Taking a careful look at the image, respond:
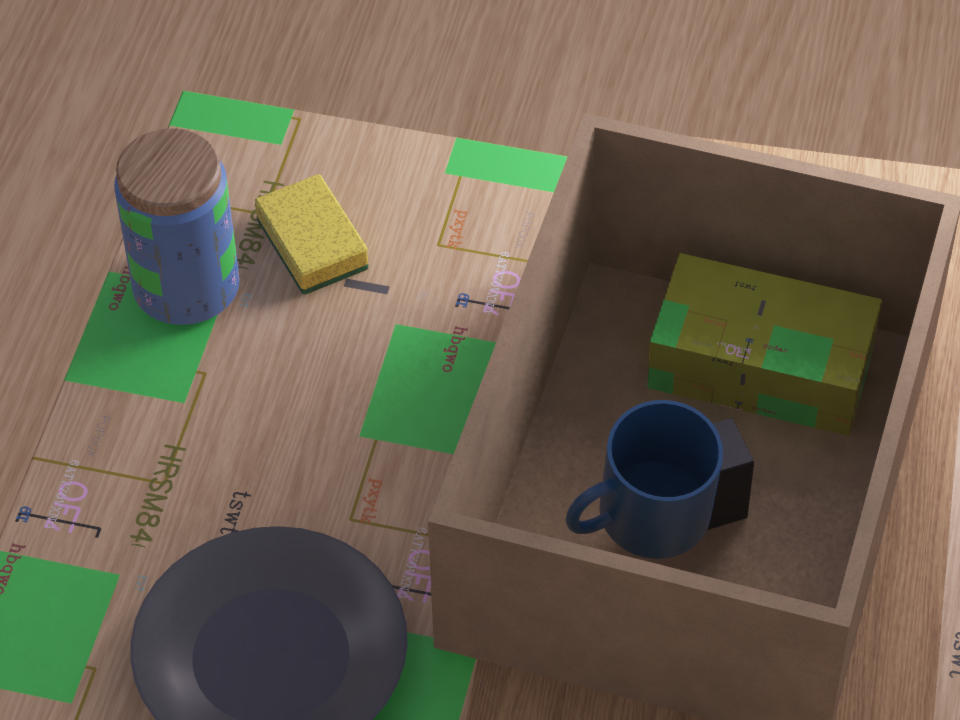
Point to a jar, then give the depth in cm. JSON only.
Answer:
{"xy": [177, 226], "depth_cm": 213.2}

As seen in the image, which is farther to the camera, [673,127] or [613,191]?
[673,127]

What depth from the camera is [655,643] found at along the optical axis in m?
1.950

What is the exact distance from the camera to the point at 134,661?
79.51 inches

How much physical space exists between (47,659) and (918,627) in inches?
25.69

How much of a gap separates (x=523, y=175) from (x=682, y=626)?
1.788 ft

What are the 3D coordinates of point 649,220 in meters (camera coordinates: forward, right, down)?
(2.203, 0.136, -0.112)

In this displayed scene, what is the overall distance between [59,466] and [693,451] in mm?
508

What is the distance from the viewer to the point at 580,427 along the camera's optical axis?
2.167m

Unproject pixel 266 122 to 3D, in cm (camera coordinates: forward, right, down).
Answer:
(237.1, -18.5, -20.5)

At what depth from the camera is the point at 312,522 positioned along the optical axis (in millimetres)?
2120

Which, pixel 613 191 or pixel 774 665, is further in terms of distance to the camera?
pixel 613 191

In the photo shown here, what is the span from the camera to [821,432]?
7.091ft

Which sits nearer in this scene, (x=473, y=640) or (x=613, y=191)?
(x=473, y=640)

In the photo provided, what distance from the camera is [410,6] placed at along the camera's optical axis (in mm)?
3727

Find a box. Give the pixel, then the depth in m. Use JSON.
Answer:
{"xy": [763, 344], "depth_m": 2.134}

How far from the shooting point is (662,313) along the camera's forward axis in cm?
215.3

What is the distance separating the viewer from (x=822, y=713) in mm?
1956

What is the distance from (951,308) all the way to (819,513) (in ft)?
0.778
